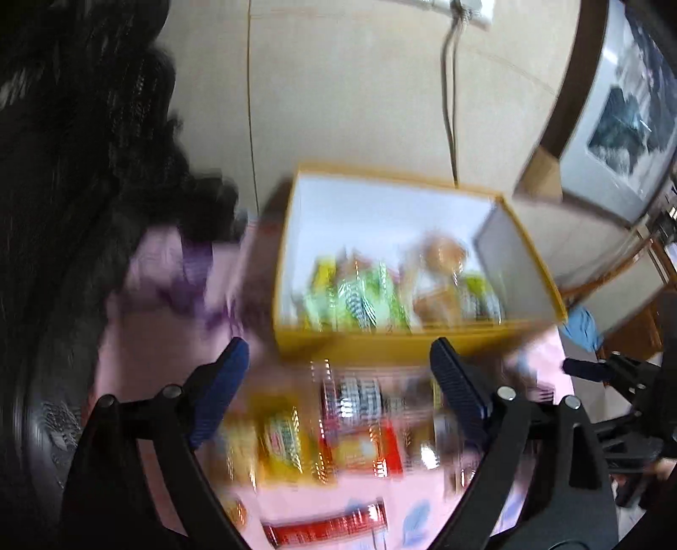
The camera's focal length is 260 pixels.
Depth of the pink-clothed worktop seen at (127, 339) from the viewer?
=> 25.8 centimetres
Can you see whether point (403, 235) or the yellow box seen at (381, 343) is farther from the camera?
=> point (403, 235)
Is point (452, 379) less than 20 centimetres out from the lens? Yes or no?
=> yes
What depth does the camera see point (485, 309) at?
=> 30.3 centimetres
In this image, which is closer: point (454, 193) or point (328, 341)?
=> point (328, 341)
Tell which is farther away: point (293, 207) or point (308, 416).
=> point (293, 207)
